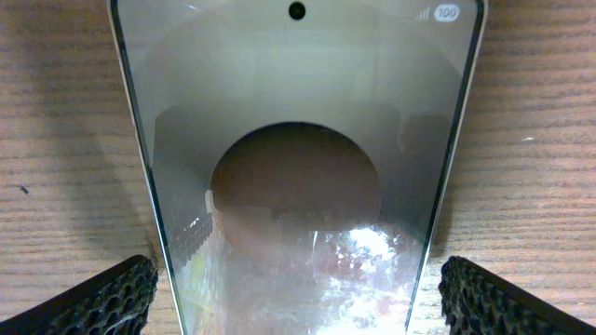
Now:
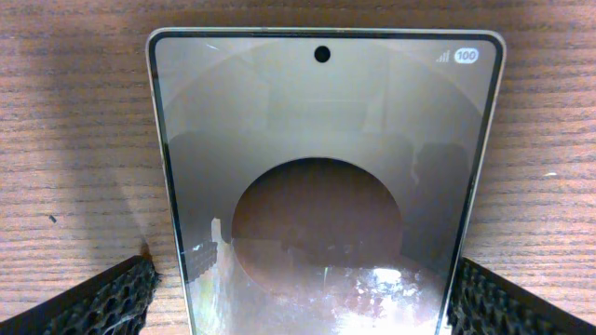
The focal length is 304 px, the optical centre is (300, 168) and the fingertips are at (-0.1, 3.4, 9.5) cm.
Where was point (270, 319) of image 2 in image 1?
[256, 286]
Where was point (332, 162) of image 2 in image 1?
[310, 126]
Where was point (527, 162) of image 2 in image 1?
[506, 127]
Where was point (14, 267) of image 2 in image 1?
out of view
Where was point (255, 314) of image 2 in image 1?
[242, 282]
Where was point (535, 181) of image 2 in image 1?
[512, 146]
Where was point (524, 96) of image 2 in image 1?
[506, 58]
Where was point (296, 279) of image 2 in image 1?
[276, 245]
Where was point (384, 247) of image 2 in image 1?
[363, 212]
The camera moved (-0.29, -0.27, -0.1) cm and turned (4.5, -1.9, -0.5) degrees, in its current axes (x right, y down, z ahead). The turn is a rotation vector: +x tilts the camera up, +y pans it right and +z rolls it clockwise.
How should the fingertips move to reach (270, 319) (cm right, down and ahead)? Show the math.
Same point in image 1: (256, 286)
Lens distortion: small
Corrected for the turn = (256, 286) rotated by (-4.5, 1.9, 0.5) degrees = (264, 313)
Disparity in x = 264 - 270 = -6 px, too small to triangulate
Depth by eye: about 9.7 cm
Right of the camera = (x - centre x) * depth / focal length = (270 - 300) * 9.7 / 304 = -1.0 cm
Down from the camera = (y - centre y) * depth / focal length = (319 - 168) * 9.7 / 304 = 4.8 cm
From the fingertips = (right, down, depth) - fingertips = (-1.0, 4.8, 9.7) - (-0.1, 3.4, 9.5) = (-0.9, 1.4, 0.2) cm
Between the fingers? maybe
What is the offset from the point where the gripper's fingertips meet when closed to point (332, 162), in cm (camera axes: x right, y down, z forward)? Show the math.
Same point in image 1: (310, 126)
Lens distortion: small
Corrected for the turn = (310, 126) rotated by (-4.5, 1.9, 0.5) degrees = (320, 150)
Disparity in x = 320 - 332 = -12 px
Pixels from centre = 320 - 300 = 20 px
Depth = (focal length * move right - pixels from centre * move ahead) / disparity = (304 * (-0.29) - 20 * (-0.1)) / (-12) = (-88.16 - (-2)) / (-12) = -86.16 / (-12) = 7.2 cm
Right of the camera = (x - centre x) * depth / focal length = (332 - 300) * 7.2 / 304 = 0.8 cm
Down from the camera = (y - centre y) * depth / focal length = (162 - 168) * 7.2 / 304 = -0.1 cm
From the fingertips = (right, down, depth) - fingertips = (0.8, -0.1, 7.2) - (-0.1, 3.4, 9.5) = (0.9, -3.5, -2.3) cm
Between the fingers? no
